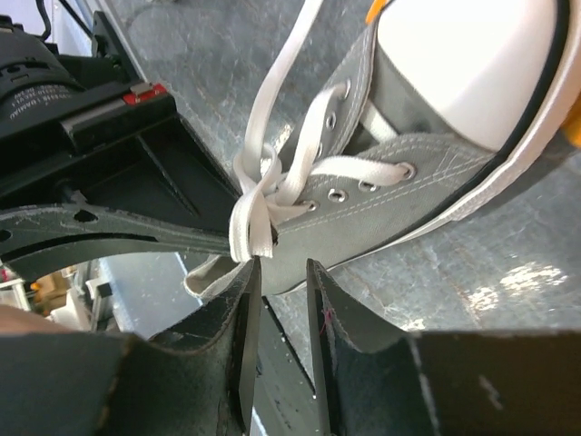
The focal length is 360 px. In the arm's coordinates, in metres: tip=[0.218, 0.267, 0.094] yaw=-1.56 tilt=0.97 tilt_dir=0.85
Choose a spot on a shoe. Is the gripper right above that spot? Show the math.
Shoe: at (450, 94)
Spot straight below the gripper: (354, 241)
Offset right in the image ≈ 0.046 m
Offset up in the image ≈ 0.069 m
Image right, in the arm's axes = (cos(yaw), sin(yaw)) = (cos(-1.56), sin(-1.56)) = (0.011, -1.000)
Image up, in the arm's axes = (-sin(yaw), cos(yaw)) = (1.000, 0.011)
Move = offset right × image right + offset up × image up = 0.046 × (0.011, -1.000) + 0.069 × (1.000, 0.011) = (0.070, -0.045) m
New position = tip + move = (0.218, 0.267) + (0.070, -0.045) = (0.288, 0.222) m
Length of the move = √(0.070² + (-0.045)²) = 0.083 m
Lined up (within 0.02 m)? 0.083 ≥ 0.02, so no
